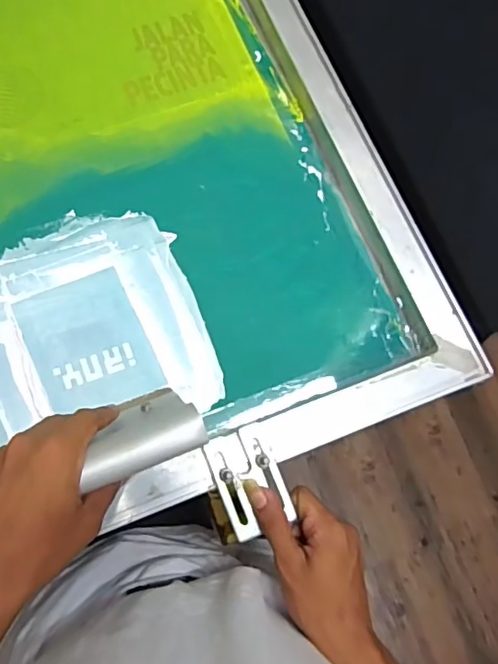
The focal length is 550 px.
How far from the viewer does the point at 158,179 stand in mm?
515

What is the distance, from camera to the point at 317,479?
138.9 cm

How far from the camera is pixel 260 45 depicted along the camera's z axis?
0.571m

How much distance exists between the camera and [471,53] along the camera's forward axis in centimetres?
64.3

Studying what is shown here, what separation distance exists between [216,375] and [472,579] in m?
1.201

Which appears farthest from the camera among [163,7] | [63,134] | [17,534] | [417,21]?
[417,21]

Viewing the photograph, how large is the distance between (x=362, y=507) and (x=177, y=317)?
3.441 ft

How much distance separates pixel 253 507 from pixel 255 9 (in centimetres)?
49.9

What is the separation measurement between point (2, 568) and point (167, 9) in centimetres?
55.0

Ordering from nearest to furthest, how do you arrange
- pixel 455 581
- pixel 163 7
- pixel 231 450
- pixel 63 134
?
pixel 231 450 < pixel 63 134 < pixel 163 7 < pixel 455 581

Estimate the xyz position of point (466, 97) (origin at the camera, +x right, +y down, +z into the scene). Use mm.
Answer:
(232, -261, 648)

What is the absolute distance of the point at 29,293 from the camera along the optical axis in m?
0.467

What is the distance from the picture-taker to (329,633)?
39.4 cm

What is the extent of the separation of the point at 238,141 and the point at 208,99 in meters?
0.055

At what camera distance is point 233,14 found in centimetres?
57.7

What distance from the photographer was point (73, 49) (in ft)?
1.743

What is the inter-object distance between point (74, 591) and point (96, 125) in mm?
436

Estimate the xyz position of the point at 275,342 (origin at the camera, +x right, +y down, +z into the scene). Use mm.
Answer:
(19, 8, 505)

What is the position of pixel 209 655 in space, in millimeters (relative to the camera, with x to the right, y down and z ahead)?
(-25, 182, 317)

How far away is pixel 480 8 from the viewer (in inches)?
25.00

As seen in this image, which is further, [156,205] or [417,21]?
[417,21]

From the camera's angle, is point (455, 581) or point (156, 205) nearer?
point (156, 205)

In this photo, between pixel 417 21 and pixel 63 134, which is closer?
pixel 63 134
